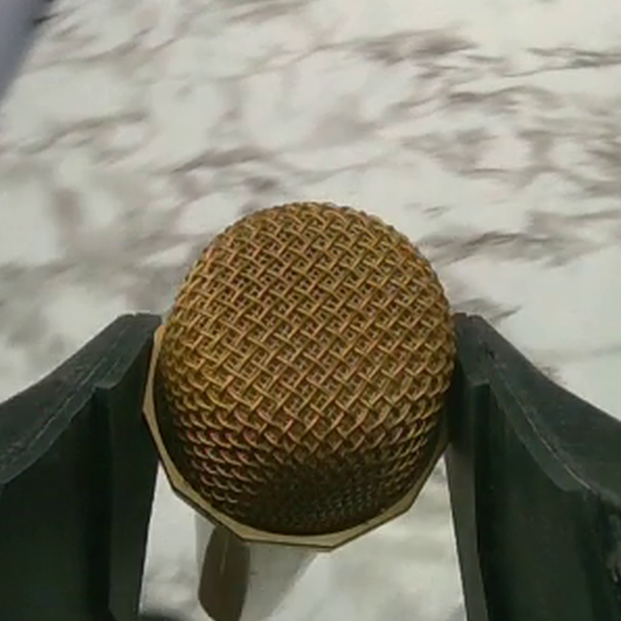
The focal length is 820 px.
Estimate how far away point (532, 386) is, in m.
0.105
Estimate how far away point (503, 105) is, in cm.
61.2
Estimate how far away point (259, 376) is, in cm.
10.5
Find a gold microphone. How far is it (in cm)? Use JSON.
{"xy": [303, 355], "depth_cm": 10.6}
